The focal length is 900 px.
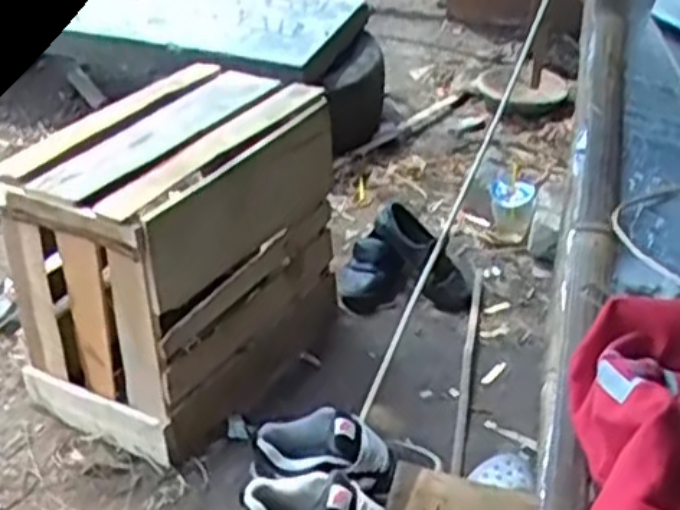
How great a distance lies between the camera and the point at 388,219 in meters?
1.704

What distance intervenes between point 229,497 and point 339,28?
3.759 feet

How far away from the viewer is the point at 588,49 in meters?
1.165

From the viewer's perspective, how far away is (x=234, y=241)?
1.565m

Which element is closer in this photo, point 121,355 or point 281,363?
point 121,355

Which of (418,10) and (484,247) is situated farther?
(418,10)

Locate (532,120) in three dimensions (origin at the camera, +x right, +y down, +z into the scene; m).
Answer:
(0.466, -0.327, 2.183)

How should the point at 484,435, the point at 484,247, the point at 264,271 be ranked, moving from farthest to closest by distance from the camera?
the point at 484,247
the point at 264,271
the point at 484,435

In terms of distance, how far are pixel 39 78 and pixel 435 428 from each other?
141.3 centimetres

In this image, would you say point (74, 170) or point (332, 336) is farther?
point (332, 336)

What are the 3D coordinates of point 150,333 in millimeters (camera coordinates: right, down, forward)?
(-264, 110, 1267)

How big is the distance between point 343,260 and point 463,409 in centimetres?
44.2

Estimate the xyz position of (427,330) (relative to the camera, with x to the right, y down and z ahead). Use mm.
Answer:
(155, 135, 1608)

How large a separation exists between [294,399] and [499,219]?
1.946ft

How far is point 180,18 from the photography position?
6.993ft

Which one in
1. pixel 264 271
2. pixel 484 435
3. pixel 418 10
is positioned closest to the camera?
pixel 484 435

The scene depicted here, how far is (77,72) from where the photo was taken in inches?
88.60

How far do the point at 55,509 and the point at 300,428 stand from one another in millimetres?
380

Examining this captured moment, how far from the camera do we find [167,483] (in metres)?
1.317

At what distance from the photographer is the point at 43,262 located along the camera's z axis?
1.326 meters

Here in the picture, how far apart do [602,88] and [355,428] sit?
22.28 inches

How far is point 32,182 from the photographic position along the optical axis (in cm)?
125.6

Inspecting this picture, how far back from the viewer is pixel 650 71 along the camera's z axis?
1112 mm
